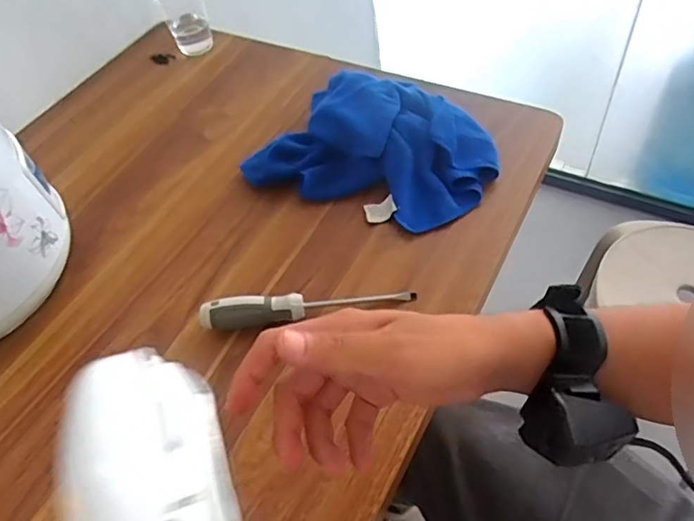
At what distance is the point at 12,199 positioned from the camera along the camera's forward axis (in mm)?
468

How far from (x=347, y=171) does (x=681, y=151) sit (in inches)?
43.17

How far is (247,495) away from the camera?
406 millimetres

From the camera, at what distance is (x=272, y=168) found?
22.54 inches

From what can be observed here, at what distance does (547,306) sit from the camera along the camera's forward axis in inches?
12.47

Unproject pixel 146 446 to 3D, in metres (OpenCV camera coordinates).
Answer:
(-0.067, 0.062, 0.186)

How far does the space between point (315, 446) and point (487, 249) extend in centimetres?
27.7

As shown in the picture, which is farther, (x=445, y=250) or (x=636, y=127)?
(x=636, y=127)

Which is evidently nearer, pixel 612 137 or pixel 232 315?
pixel 232 315

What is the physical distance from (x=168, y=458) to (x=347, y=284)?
331 millimetres

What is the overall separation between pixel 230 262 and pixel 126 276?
10.7 centimetres

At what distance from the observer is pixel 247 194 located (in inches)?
23.25

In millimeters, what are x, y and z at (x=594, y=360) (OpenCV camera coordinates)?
(145, 59, 316)

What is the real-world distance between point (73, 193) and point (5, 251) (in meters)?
0.18

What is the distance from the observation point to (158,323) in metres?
0.50

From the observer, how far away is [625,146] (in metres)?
1.34

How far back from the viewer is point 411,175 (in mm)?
551

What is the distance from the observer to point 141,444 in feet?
0.61

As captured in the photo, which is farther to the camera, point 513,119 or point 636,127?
point 636,127

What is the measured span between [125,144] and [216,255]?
0.833 ft

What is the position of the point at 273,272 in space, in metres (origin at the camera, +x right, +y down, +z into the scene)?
(-0.069, 0.011, 0.524)

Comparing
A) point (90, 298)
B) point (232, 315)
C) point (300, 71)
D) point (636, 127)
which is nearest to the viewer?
point (232, 315)

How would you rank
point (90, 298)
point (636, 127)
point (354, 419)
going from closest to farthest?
point (354, 419) < point (90, 298) < point (636, 127)
